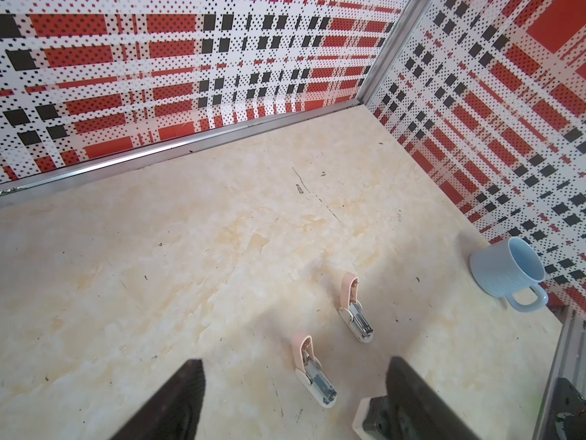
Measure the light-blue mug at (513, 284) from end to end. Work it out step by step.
Real size ≈ 14.5 cm
Endpoints: (496, 243), (526, 312)
Size in the image = sqrt((526 - 496)^2 + (312 - 243)^2) = 75 px
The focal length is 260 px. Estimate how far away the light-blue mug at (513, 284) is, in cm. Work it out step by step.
Depth = focal length * real size / size in the image = 260 * 14.5 / 75 = 50.3 cm
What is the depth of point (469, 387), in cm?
43.4
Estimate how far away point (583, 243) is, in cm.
57.1
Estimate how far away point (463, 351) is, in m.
0.464
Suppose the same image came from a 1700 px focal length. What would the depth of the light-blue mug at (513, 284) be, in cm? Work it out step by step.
Depth = focal length * real size / size in the image = 1700 * 14.5 / 75 = 328.7 cm
